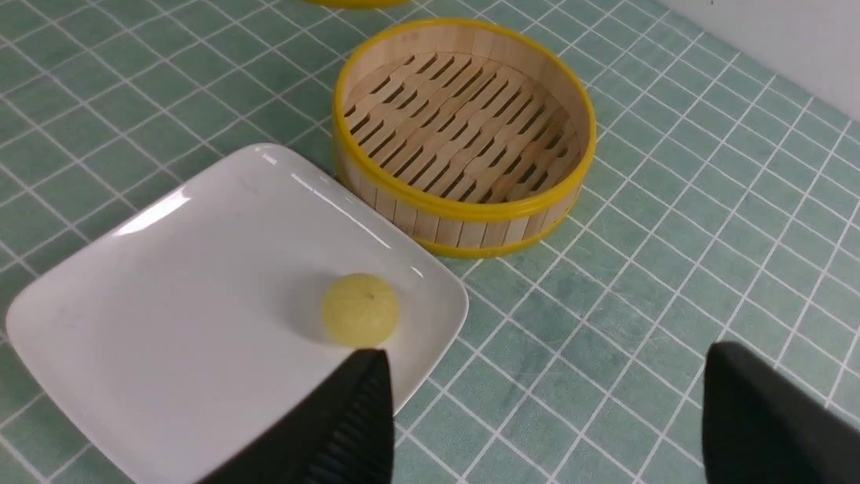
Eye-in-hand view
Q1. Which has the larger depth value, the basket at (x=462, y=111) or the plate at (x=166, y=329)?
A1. the basket

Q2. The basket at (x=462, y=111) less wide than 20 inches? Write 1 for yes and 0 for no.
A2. 1

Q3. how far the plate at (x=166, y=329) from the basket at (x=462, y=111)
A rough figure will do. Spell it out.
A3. twelve inches

